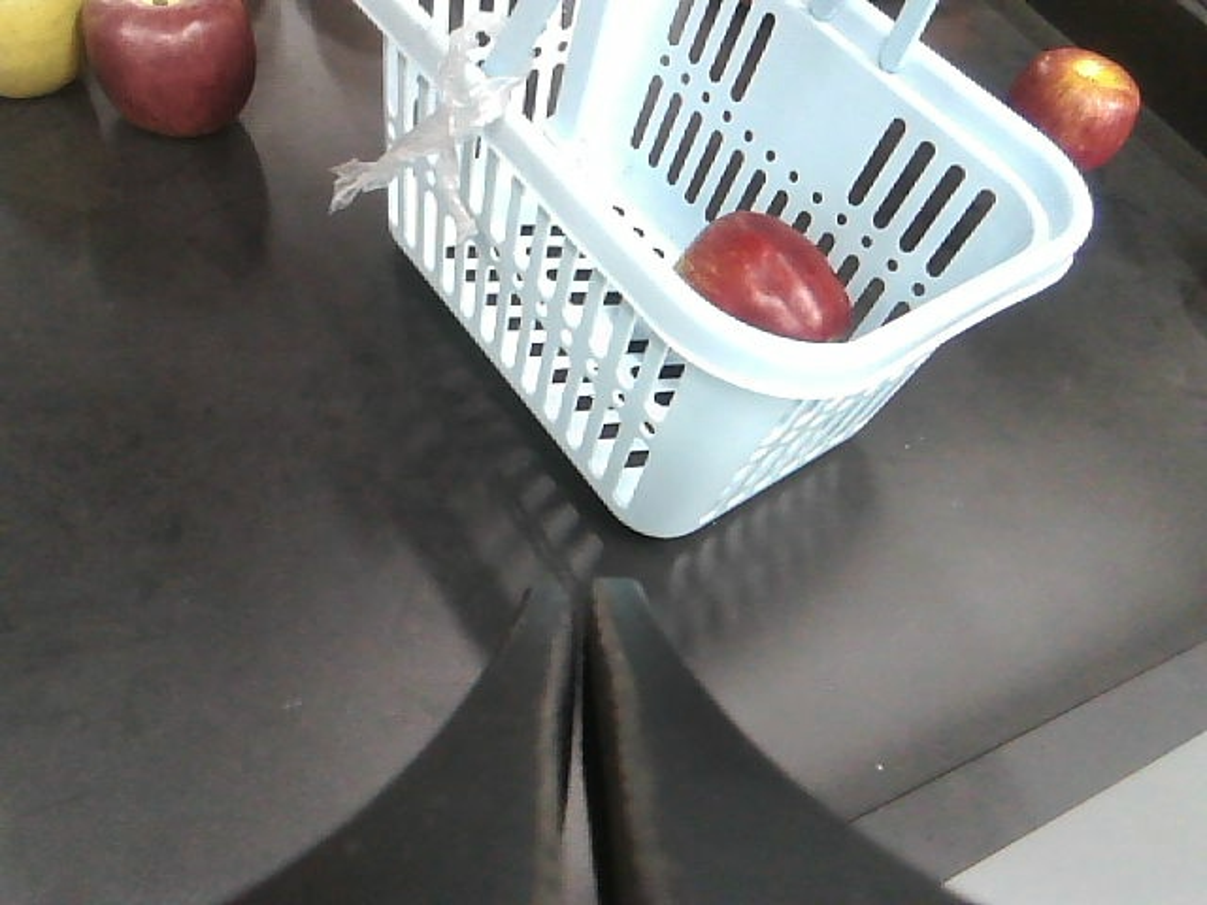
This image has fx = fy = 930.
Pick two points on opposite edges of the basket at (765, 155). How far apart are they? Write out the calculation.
True size ≈ 22.0 cm
Endpoints: (496, 368), (916, 36)
Size in the image = √((916 − 496)² + (368 − 36)²) = 535 px
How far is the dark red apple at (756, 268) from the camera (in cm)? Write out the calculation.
True size ≈ 7.9 cm
Endpoints: (702, 232), (849, 330)
Size in the image = √((849 − 702)² + (330 − 232)²) = 177 px
Depth = focal length × true size / size in the image = 930 × 7.9 / 177 = 41.5 cm
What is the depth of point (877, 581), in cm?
40.2
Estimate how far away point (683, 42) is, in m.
0.466
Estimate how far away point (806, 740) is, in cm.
35.1
